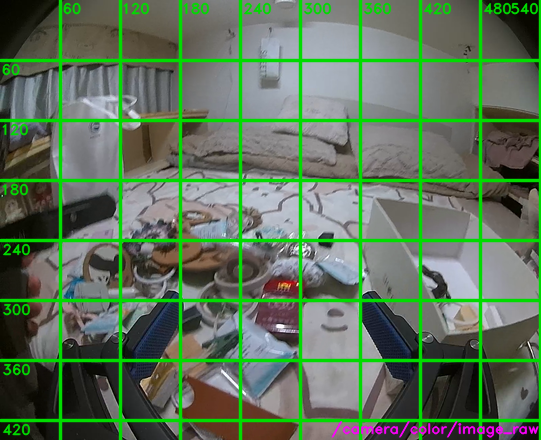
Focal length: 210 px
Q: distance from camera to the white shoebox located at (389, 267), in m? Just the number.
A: 0.236
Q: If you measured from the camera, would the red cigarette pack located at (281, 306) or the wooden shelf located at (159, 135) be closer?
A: red cigarette pack
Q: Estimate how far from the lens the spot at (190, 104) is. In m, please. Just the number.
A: 1.206
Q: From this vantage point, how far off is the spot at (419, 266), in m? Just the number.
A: 0.289
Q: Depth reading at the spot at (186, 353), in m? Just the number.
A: 0.196
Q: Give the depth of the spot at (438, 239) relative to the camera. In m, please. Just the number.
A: 0.344
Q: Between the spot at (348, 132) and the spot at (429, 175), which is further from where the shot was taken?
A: spot at (348, 132)
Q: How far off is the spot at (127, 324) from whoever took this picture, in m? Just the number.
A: 0.212
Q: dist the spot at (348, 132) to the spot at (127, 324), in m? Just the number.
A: 1.225
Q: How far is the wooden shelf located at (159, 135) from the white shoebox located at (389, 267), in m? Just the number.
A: 1.283
